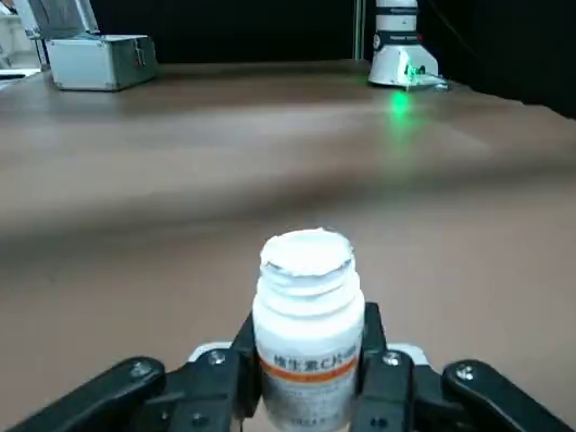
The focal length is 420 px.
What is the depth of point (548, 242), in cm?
39.7
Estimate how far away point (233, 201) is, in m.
0.466
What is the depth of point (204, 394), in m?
0.091
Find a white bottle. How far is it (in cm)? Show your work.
Position in the image: (310, 299)
Edges: (255, 332), (361, 332)
Size in the image = 361 - 255 = 106 px
Physical size ≈ 3.0 cm
Depth = focal length * physical size / size in the image = 420 * 3.0 / 106 = 11.9 cm
